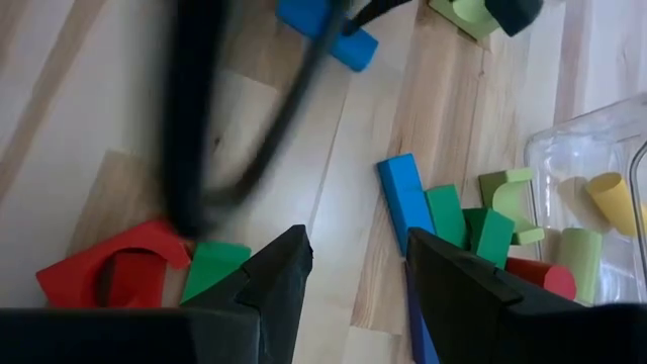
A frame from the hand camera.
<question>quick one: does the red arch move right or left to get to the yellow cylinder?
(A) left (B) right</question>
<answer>(B)</answer>
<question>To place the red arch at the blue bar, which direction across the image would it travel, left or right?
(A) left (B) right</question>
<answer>(B)</answer>
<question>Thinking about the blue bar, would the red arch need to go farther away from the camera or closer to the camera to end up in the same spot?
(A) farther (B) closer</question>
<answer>(A)</answer>
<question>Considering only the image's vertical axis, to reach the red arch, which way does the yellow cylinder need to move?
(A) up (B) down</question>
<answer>(B)</answer>
